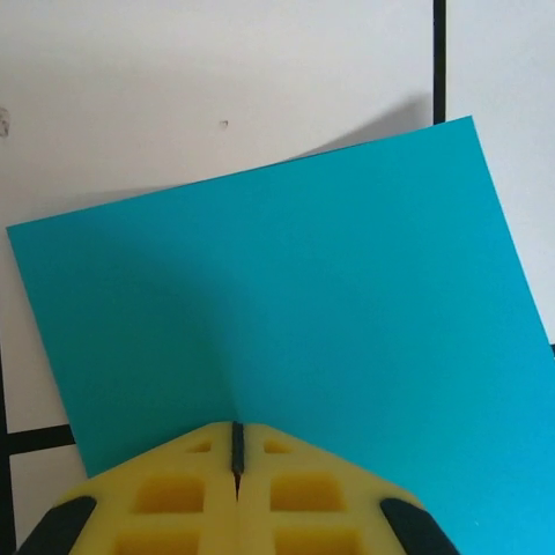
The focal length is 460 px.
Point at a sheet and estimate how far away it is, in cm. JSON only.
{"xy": [303, 324], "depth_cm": 9.6}
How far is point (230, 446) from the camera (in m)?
0.079
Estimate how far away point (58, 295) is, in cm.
8.1
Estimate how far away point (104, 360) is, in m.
0.083
